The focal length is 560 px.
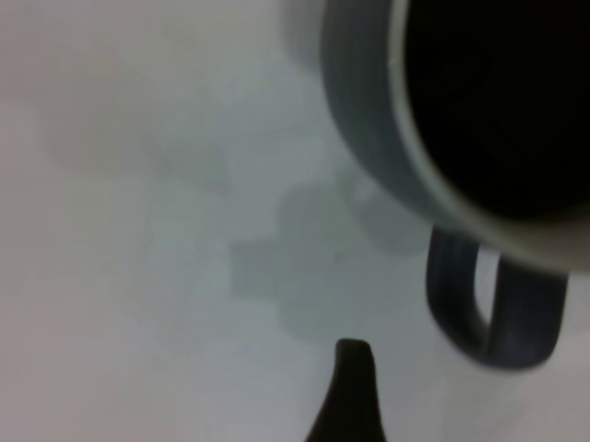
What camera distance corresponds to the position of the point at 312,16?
18.4 cm

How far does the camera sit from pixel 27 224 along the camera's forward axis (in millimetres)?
201

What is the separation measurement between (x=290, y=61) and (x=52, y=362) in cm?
14.3

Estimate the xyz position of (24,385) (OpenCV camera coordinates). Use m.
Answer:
(-0.102, 0.062, 0.218)

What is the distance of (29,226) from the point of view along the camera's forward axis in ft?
0.66

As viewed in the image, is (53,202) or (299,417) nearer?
(53,202)

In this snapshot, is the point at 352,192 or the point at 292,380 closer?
the point at 352,192

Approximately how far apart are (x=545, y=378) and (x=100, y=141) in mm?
191

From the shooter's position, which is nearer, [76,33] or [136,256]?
[76,33]

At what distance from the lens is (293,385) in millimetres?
222

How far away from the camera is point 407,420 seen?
228 millimetres

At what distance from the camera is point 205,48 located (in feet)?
0.61

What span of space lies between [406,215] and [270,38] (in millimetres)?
78

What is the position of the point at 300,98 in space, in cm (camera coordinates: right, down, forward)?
(0.4, -4.4, 19.2)

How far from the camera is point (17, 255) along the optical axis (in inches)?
8.02

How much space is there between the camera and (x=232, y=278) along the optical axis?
20.9 centimetres

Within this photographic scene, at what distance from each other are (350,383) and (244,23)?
5.04 inches
